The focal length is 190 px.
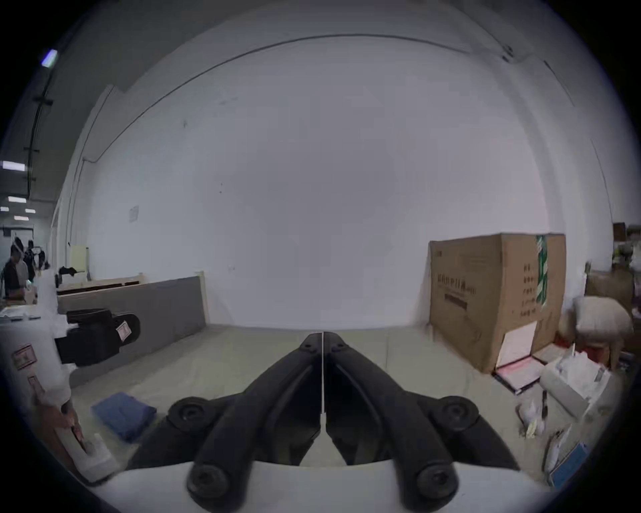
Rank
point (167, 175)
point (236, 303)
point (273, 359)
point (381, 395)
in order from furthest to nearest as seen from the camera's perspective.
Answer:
point (167, 175), point (236, 303), point (273, 359), point (381, 395)

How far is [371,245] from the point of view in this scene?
41.91 inches

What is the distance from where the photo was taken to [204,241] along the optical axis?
48.05 inches

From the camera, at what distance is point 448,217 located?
3.228 ft

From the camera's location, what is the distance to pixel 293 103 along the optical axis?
111.2 centimetres

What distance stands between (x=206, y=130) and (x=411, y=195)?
173.3 centimetres

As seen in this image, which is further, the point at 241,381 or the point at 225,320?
the point at 225,320

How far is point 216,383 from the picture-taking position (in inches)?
20.97

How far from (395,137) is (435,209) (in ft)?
1.757

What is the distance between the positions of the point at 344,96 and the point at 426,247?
1214mm

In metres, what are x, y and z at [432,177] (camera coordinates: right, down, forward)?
(0.702, -0.498, 0.993)

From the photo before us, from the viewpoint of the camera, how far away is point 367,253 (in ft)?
3.508

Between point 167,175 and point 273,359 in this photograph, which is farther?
point 167,175

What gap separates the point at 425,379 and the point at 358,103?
1.610 metres

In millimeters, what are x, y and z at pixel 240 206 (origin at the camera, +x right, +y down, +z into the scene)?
(-538, -340, 1176)

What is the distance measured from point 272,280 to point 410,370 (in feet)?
2.961

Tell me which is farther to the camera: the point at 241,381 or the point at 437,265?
the point at 437,265

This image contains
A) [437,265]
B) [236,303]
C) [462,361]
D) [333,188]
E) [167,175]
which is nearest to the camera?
[462,361]

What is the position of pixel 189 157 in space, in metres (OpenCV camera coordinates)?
(-1.151, -0.868, 1.254)

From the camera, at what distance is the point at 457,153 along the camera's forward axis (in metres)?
0.947

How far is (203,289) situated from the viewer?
117.6 cm

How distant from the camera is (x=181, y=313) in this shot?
0.925 meters

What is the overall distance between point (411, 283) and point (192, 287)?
1.391 meters
